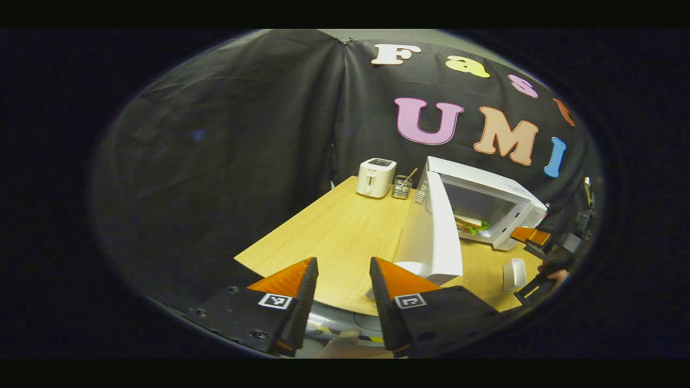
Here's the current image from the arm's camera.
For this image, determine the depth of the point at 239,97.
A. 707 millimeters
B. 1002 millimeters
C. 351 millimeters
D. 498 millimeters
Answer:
C
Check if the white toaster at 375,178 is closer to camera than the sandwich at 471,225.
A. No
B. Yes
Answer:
A
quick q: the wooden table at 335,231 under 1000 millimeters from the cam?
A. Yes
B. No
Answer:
A
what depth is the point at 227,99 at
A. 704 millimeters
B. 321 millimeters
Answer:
B
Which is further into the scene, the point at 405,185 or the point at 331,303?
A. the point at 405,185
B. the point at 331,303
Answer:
A
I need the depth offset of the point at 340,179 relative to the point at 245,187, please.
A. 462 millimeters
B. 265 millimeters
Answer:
A
